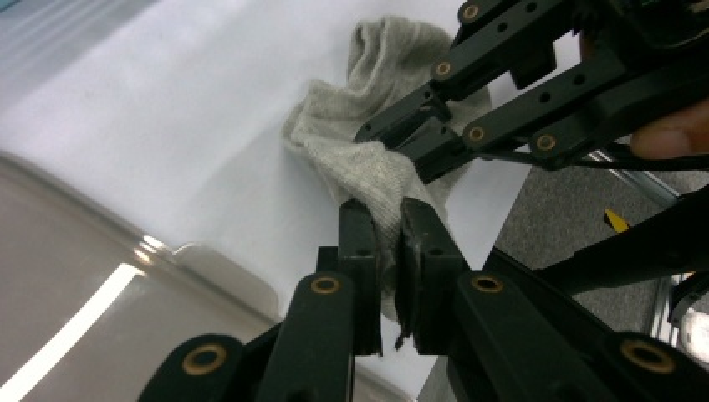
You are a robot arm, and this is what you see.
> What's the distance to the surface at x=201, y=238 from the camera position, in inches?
5.6 in
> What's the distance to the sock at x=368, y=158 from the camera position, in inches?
3.8 in
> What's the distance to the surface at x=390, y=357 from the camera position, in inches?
5.7 in
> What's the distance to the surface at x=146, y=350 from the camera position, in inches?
4.9 in
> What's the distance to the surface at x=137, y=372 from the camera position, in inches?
4.8 in
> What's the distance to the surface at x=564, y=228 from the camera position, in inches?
36.9 in
